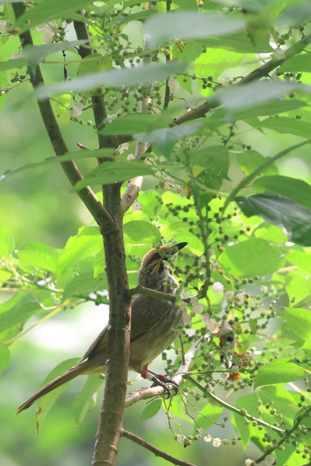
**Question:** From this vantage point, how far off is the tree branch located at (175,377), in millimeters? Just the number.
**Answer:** 654

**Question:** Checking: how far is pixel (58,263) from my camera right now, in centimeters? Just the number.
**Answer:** 71.5

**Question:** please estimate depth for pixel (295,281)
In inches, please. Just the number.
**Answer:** 29.4

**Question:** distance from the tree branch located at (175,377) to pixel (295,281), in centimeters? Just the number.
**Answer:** 17.4

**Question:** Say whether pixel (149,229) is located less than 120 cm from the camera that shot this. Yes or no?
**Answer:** Yes

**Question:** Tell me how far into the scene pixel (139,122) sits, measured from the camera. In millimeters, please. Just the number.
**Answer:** 458

